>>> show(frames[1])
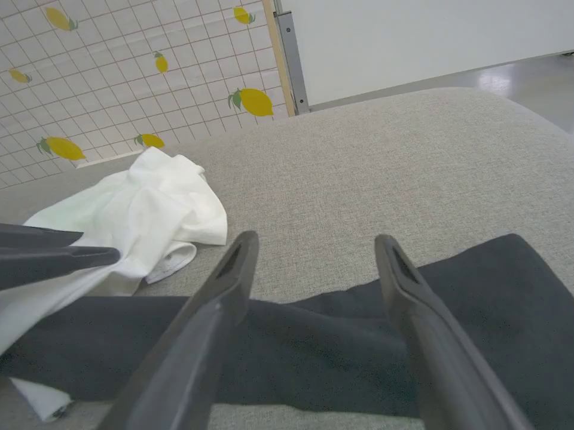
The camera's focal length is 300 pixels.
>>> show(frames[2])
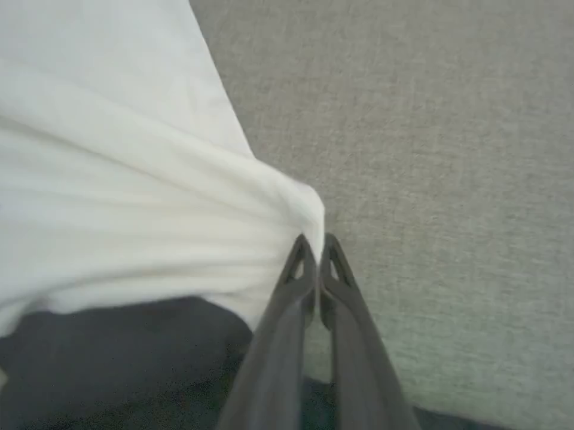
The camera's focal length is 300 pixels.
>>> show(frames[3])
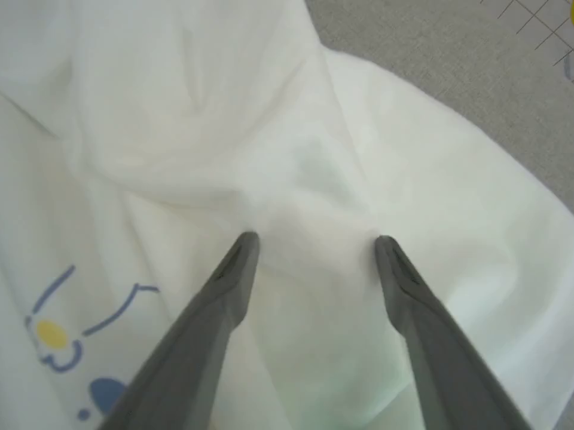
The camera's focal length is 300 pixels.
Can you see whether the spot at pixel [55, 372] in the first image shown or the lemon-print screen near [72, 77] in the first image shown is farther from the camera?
the lemon-print screen near [72, 77] in the first image shown
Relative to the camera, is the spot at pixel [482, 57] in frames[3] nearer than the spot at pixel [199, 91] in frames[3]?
no
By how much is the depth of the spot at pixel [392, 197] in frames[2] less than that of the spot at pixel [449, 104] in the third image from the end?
22.0 centimetres
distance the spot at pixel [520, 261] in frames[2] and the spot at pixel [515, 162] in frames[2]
4.6 centimetres
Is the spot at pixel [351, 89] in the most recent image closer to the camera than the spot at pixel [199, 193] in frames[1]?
yes
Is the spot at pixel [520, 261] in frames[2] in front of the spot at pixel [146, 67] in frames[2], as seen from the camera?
yes
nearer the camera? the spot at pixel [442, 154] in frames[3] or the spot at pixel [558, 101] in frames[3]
the spot at pixel [442, 154] in frames[3]
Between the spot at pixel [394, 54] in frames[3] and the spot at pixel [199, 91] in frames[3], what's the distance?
11.7 centimetres
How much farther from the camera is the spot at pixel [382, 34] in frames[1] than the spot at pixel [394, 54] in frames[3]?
75.7 centimetres
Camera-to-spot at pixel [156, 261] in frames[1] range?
21.0 centimetres
